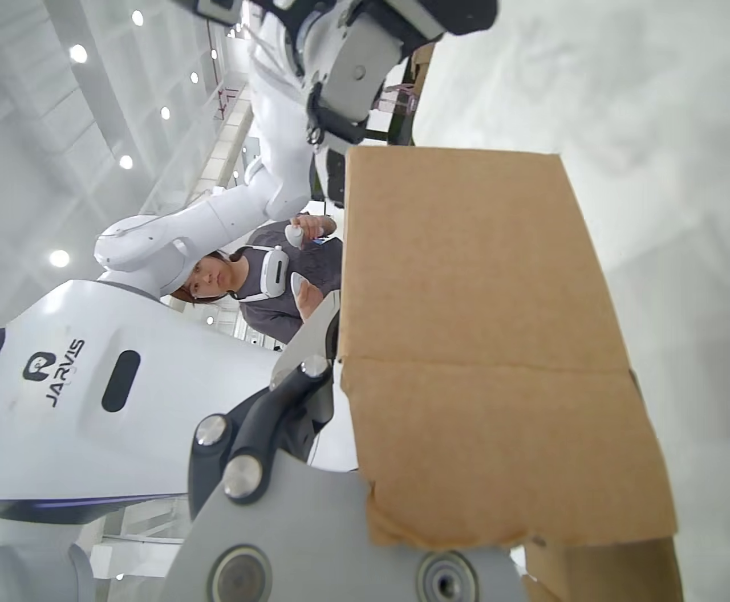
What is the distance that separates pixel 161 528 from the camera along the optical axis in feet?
12.01

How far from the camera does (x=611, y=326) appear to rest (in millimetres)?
73

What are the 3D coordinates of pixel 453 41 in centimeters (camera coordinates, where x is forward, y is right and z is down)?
(36.3, 14.0, -34.9)

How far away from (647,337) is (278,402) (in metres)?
0.20

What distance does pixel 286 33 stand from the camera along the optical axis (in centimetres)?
20.6

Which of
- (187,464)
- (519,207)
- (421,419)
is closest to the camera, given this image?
(421,419)

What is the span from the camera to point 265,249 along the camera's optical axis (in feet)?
3.01

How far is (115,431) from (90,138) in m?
5.45

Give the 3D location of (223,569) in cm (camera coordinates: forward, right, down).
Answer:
(4.5, -2.4, 5.1)

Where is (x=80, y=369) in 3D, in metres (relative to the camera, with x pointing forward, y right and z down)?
(0.272, -0.294, 0.089)

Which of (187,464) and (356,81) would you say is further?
(187,464)

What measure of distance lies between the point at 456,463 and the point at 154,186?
20.915ft

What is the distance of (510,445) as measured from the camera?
5.6 cm

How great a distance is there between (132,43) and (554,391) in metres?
6.52

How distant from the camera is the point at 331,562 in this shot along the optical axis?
0.04m

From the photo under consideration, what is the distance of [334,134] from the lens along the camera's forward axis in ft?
0.63

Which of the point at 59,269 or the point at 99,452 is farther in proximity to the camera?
the point at 59,269

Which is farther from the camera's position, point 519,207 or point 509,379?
point 519,207

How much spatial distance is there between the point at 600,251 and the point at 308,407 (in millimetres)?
205

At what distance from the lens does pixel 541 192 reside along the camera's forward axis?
92mm

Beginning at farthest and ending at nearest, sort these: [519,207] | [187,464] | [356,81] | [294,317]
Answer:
[294,317] → [187,464] → [356,81] → [519,207]

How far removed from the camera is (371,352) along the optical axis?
6.6 cm

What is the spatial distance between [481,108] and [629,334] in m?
0.28
